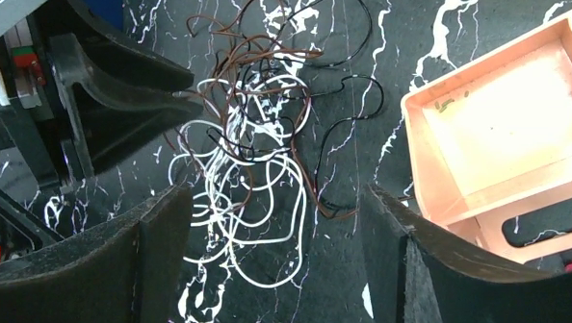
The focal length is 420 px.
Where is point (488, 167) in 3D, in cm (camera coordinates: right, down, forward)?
(11.4, 0.3, 23.2)

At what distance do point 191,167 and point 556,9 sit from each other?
273 mm

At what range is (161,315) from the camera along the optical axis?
0.119m

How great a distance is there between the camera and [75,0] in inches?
7.74

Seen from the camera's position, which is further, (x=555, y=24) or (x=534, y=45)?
(x=534, y=45)

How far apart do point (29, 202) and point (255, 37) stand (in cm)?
34.1

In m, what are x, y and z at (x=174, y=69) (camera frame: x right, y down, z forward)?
(-0.069, -0.058, 0.260)

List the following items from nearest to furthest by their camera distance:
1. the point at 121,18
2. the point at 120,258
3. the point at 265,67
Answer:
the point at 120,258, the point at 265,67, the point at 121,18

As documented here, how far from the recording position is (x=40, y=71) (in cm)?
16.6

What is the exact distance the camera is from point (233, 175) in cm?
32.6

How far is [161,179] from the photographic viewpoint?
36.6 cm

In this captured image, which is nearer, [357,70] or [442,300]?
[442,300]

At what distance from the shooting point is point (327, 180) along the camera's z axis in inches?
11.26

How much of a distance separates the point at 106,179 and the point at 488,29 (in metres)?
0.347

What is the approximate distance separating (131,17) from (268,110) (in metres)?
0.174

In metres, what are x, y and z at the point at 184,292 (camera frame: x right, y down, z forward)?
(-0.085, 0.110, 0.358)

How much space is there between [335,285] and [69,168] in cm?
18.1

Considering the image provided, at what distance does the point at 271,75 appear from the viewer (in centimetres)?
30.4

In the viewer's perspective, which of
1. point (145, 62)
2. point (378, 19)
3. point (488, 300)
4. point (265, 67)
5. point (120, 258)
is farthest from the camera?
point (265, 67)

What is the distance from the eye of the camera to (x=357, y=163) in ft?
0.900

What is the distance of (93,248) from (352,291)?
22.2cm

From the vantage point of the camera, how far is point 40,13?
0.185 metres

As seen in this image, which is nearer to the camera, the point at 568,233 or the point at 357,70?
the point at 568,233
